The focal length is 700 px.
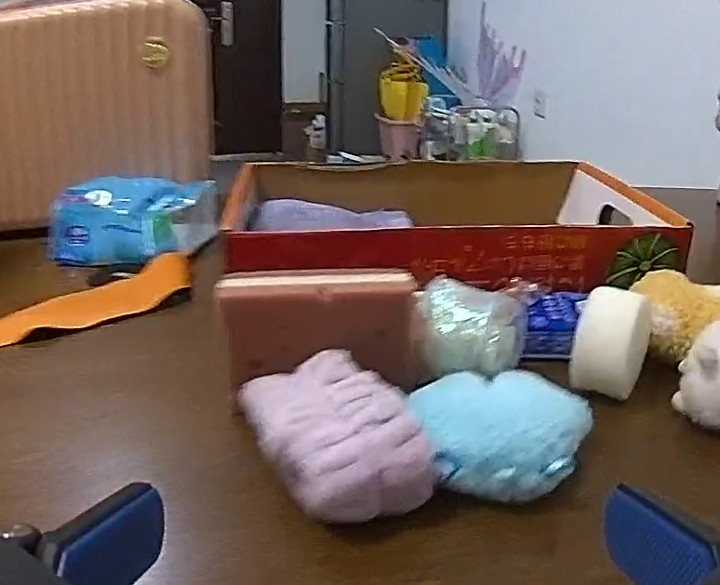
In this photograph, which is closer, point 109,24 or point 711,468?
point 711,468

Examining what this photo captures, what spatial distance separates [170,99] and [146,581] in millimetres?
507

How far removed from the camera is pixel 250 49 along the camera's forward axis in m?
4.606

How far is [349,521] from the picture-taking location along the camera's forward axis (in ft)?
0.878

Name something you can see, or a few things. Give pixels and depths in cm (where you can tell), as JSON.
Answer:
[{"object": "brown table", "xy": [19, 443], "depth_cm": 33.1}, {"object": "lilac towel", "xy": [326, 217]}, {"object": "peach suitcase", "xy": [70, 108], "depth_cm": 62.6}]

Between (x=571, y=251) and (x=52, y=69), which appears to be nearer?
(x=571, y=251)

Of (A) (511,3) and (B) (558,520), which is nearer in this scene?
(B) (558,520)

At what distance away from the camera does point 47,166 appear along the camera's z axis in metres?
0.642

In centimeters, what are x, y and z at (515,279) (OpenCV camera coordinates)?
(10.2, -0.9, 45.2)

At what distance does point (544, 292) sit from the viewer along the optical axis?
0.433m

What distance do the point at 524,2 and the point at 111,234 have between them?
194.9 centimetres

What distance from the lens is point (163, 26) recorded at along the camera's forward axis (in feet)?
2.021

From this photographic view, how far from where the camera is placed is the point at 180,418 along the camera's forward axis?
35.7cm

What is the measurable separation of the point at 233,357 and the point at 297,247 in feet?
0.355

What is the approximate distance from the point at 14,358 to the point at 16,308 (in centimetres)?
9.4

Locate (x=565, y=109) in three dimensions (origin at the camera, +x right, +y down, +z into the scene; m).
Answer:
(0.580, -0.527, 1.880)

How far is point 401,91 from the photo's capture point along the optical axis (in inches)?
110.52

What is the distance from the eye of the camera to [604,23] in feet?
5.195
